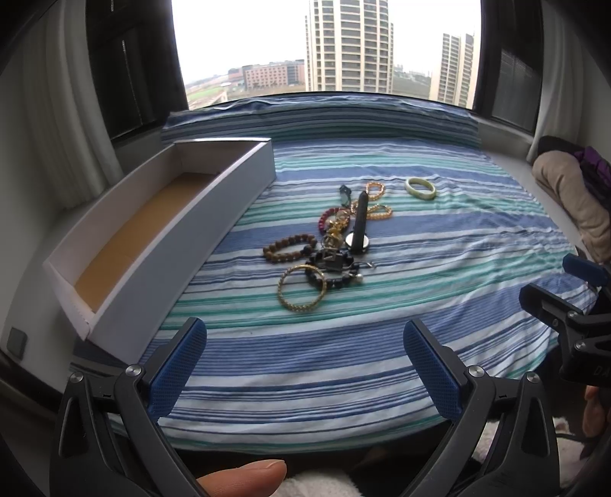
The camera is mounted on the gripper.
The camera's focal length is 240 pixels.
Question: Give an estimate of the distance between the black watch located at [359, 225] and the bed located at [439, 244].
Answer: 15.2 cm.

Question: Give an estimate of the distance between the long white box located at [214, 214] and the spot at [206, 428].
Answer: 30.6 cm.

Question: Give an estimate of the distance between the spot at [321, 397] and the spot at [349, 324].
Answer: 9.7 cm.

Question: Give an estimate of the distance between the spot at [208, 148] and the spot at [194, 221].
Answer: 28.9 cm.

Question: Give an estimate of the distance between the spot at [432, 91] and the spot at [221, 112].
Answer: 82.9 cm.

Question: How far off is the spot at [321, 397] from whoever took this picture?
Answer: 21.8 cm.

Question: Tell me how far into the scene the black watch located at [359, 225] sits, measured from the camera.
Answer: 35.4 cm.

